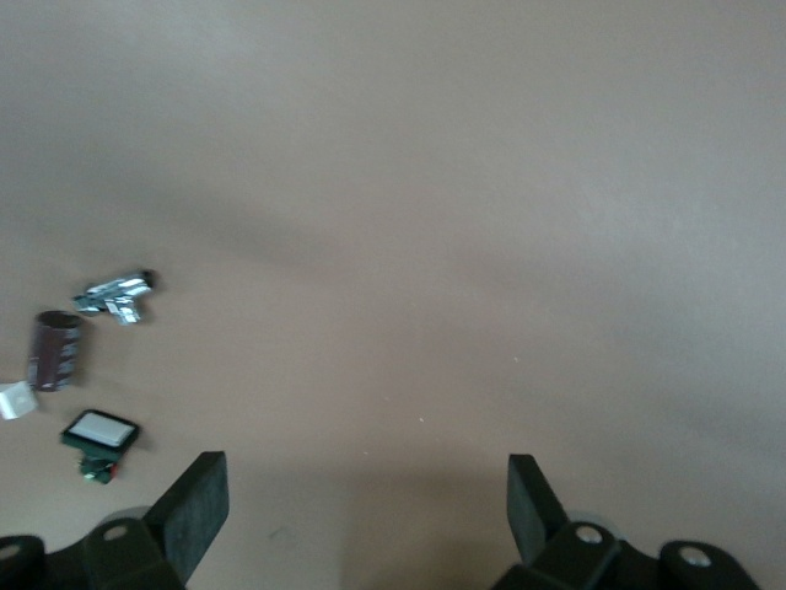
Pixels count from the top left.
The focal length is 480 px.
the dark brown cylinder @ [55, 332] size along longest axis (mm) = 65
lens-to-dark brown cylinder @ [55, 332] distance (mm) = 371
